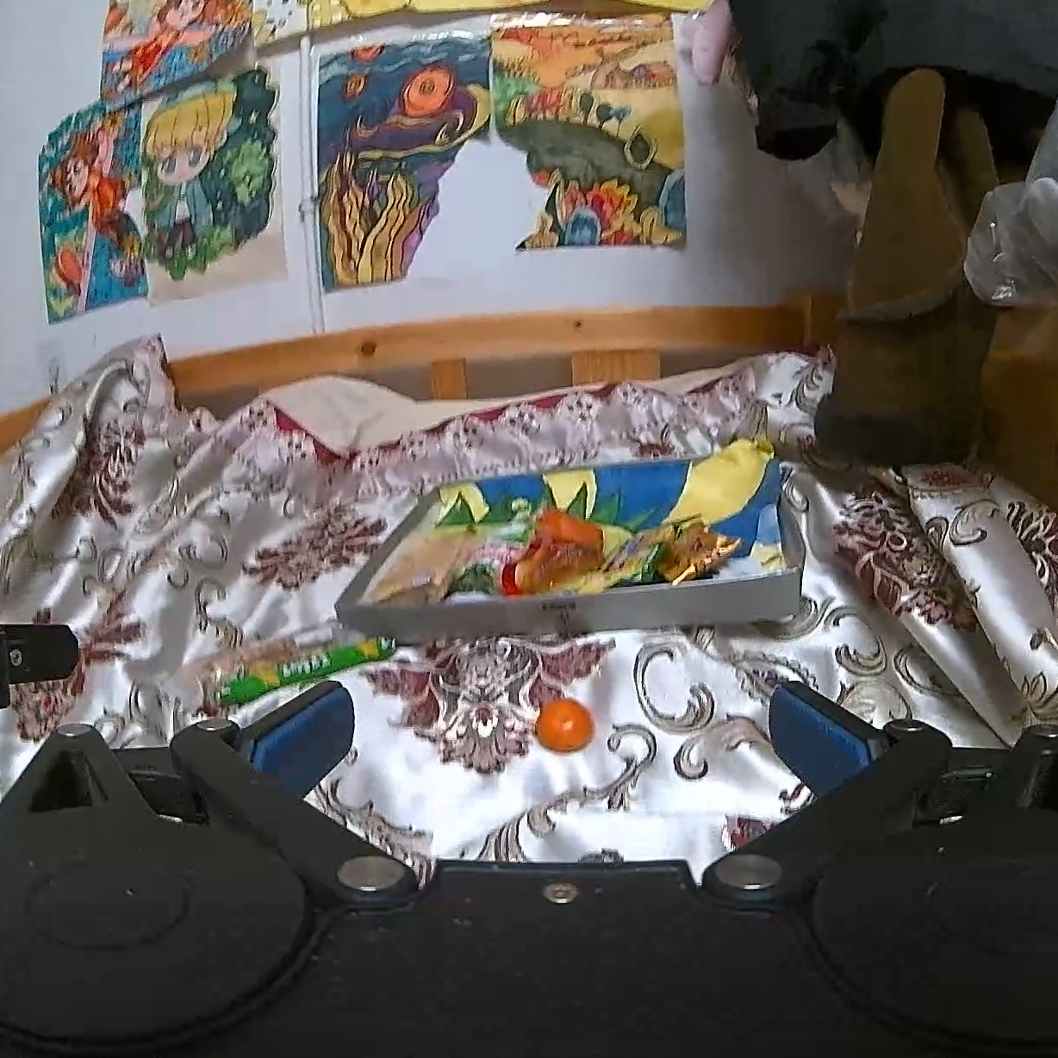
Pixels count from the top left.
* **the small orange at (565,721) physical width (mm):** 35
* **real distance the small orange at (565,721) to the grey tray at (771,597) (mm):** 162
